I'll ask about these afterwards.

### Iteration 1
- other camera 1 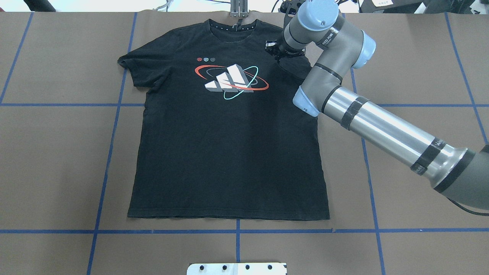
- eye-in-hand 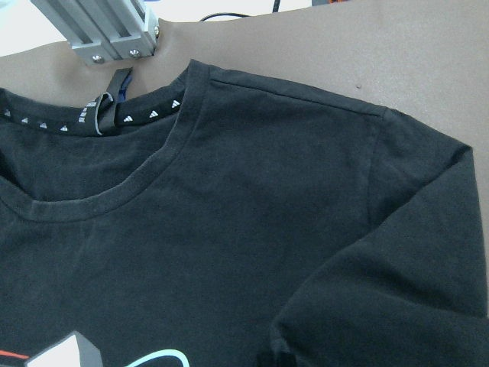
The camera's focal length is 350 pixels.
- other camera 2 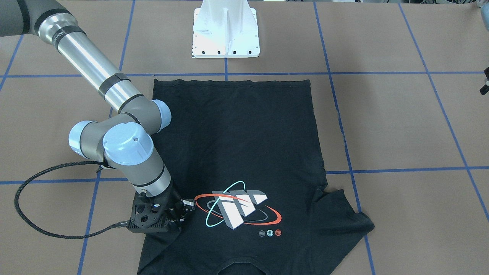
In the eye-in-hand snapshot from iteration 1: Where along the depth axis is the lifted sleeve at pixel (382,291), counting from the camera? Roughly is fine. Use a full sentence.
The lifted sleeve at pixel (382,291) sits 19 cm from the camera.

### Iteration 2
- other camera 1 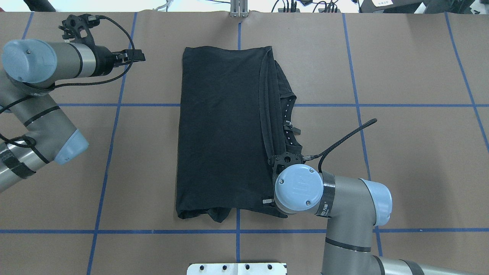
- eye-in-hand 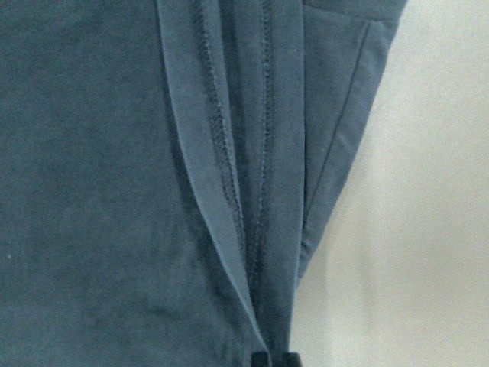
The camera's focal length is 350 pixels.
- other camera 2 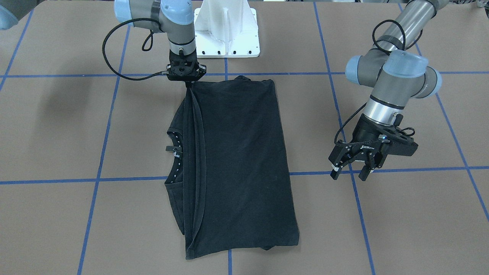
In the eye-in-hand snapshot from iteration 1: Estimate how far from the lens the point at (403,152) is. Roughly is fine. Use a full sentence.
The depth at the point at (403,152) is 23 cm.
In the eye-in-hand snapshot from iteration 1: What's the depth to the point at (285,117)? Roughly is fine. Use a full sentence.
The depth of the point at (285,117) is 25 cm.
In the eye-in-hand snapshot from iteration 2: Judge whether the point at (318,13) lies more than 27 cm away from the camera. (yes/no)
No.
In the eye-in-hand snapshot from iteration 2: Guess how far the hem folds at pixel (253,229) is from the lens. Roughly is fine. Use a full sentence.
Looking through the camera, the hem folds at pixel (253,229) are about 17 cm away.
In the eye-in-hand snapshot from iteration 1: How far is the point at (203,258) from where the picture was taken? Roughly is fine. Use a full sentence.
Relative to the camera, the point at (203,258) sits at a depth of 23 cm.
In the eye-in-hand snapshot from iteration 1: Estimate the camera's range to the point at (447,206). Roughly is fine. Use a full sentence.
Along the camera's viewing axis, the point at (447,206) is 20 cm out.
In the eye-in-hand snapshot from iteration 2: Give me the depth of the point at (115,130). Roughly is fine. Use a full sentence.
The photo places the point at (115,130) at a depth of 17 cm.
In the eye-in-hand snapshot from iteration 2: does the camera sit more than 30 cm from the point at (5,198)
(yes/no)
No.
